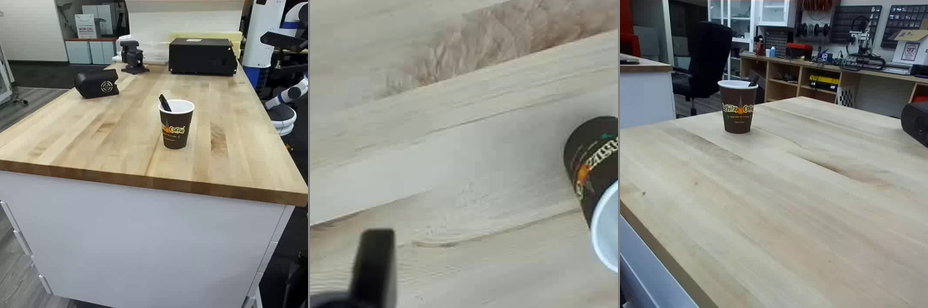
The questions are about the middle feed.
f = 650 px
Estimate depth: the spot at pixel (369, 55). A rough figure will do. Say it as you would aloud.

forty-five centimetres

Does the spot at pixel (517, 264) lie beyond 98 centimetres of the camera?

no

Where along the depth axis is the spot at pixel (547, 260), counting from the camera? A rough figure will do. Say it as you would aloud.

fifty-six centimetres

